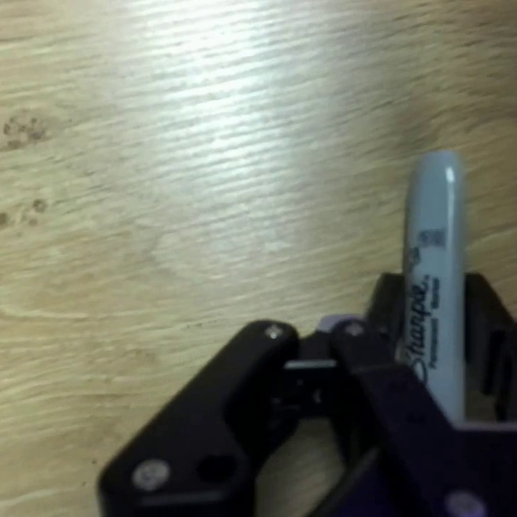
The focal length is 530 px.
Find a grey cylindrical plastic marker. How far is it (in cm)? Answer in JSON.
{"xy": [439, 280], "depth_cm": 15.4}
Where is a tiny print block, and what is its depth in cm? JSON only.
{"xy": [432, 238], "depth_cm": 15.6}
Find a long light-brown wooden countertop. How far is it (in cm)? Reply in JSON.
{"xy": [73, 323], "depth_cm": 16.0}
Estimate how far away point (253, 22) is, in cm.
17.5
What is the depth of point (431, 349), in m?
0.152
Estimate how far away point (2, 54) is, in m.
0.166
